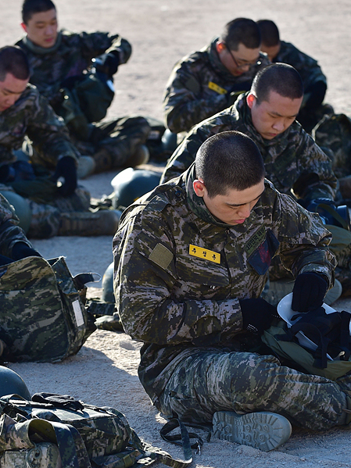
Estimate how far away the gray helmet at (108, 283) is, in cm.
605.5
